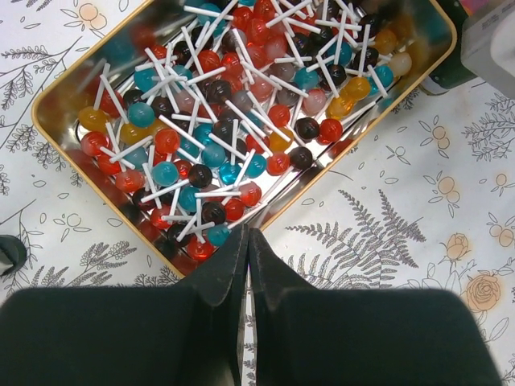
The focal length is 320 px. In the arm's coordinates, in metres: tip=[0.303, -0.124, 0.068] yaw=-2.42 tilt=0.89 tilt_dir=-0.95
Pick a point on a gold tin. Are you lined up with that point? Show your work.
Gold tin: pixel (421, 24)
Spot straight below the gripper: (238, 224)
Gap right in the picture ≈ 0.098 m
Gap up in the picture ≈ 0.114 m
Picture right, in the arm's axes = (cos(yaw), sin(yaw)) = (cos(-2.42), sin(-2.42)) = (-0.751, -0.661)
Picture up, in the arm's axes = (-sin(yaw), cos(yaw)) = (0.661, -0.751)
Move = gap right × picture right + gap up × picture up = 0.098 × (-0.751, -0.661) + 0.114 × (0.661, -0.751) = (0.002, -0.150) m
Target = tip + move = (0.303, -0.124) + (0.002, -0.150) = (0.305, -0.274) m
Distance to move = √(0.002² + (-0.150)²) = 0.150 m
Lined up (within 0.02 m)? 0.150 ≥ 0.02, so no
